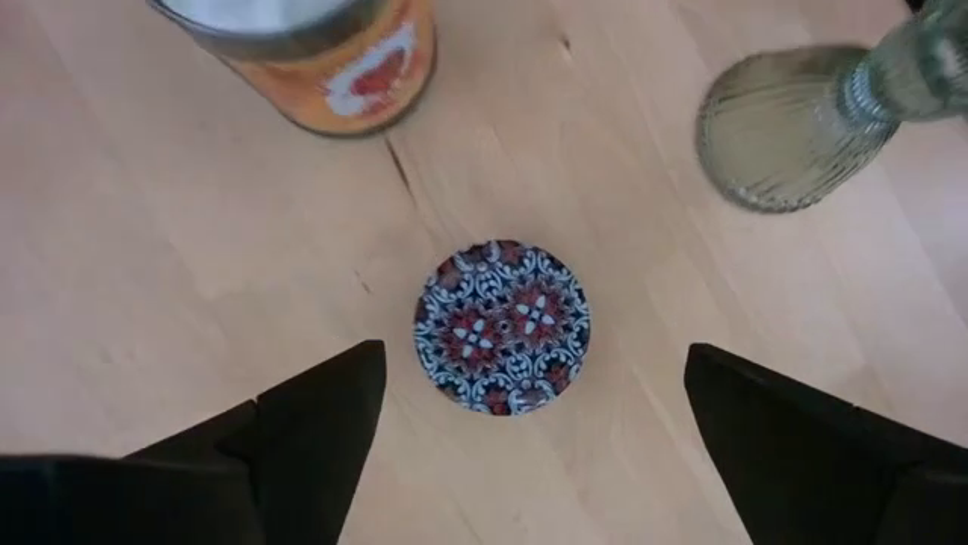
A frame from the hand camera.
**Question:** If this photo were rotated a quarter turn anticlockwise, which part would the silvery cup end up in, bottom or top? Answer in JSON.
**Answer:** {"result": "bottom"}

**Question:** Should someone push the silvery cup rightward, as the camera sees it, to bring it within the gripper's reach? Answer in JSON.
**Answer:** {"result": "yes"}

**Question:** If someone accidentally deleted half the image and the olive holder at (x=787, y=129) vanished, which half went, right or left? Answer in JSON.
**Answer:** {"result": "right"}

